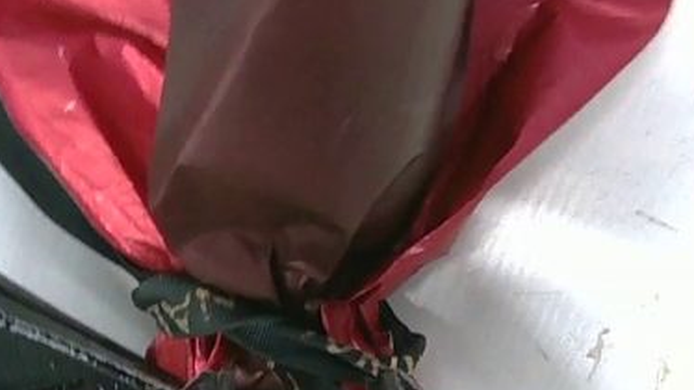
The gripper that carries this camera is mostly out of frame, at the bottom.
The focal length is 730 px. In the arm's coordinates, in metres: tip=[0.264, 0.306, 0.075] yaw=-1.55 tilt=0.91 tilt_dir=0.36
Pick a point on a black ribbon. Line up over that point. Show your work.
Black ribbon: at (307, 359)
Going straight down, the gripper lands at: (330, 362)
Offset right in the picture ≈ -0.005 m
Offset up in the picture ≈ 0.001 m
Picture right, in the arm's axes = (cos(yaw), sin(yaw)) = (cos(-1.55), sin(-1.55)) = (0.021, -1.000)
Picture up, in the arm's axes = (-sin(yaw), cos(yaw)) = (1.000, 0.021)
Move = offset right × picture right + offset up × picture up = -0.005 × (0.021, -1.000) + 0.001 × (1.000, 0.021) = (0.001, 0.005) m
Goal = tip + move = (0.264, 0.306) + (0.001, 0.005) = (0.265, 0.311) m
Distance to move = √(0.001² + 0.005²) = 0.005 m
Lined up before the move (within 0.02 m)? 0.005 < 0.02, so yes
